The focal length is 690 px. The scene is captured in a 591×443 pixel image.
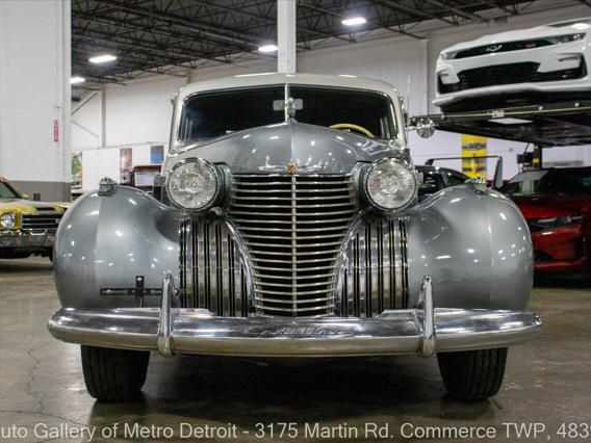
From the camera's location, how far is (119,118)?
31.5m

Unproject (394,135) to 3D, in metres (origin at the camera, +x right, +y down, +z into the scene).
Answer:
(0.61, -0.53, 4.27)

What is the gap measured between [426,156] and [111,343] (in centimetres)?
1967

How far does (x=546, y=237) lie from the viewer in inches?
302

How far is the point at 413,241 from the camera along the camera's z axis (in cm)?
303

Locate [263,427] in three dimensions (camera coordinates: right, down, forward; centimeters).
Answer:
(-14, 89, 298)

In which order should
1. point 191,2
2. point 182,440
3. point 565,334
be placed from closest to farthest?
point 182,440, point 565,334, point 191,2

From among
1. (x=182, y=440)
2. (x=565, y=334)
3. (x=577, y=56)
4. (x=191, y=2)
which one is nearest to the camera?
(x=182, y=440)

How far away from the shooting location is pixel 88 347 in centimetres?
311

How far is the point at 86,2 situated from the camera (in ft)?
66.1

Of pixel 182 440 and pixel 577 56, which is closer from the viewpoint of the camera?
pixel 182 440

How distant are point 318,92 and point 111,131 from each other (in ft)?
95.5

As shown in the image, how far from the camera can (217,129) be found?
4222mm

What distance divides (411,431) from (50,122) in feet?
40.4

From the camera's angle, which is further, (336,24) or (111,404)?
(336,24)

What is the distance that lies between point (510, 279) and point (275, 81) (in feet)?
6.34

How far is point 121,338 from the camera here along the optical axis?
2.69 m

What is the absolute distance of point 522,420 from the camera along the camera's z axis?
315 cm

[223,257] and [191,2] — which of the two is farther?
[191,2]

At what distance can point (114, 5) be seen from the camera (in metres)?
19.9

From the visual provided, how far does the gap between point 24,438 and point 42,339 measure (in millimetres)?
2220

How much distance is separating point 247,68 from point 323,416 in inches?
985

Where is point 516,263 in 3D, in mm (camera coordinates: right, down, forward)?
(946, 180, 2988)
